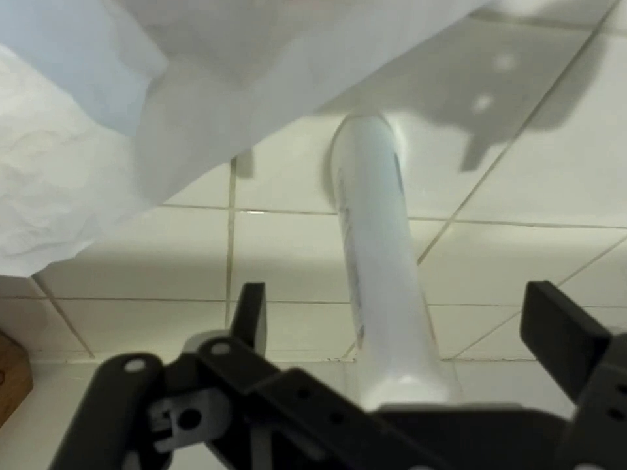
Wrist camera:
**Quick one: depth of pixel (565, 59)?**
Its depth is about 0.159 metres.

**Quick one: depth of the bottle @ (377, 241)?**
Its depth is about 0.154 metres.

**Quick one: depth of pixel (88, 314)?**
Its depth is about 0.334 metres.

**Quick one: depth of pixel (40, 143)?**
Its depth is about 0.162 metres.

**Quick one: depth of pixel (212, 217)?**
Its depth is about 0.234 metres.

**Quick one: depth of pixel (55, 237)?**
Its depth is about 0.174 metres.

